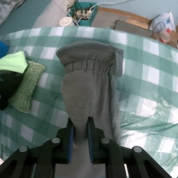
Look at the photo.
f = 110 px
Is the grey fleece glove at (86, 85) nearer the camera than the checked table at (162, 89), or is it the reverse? The grey fleece glove.
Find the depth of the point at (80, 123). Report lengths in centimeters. 11.3 cm.
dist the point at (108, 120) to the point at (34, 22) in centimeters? 83.6 cm.
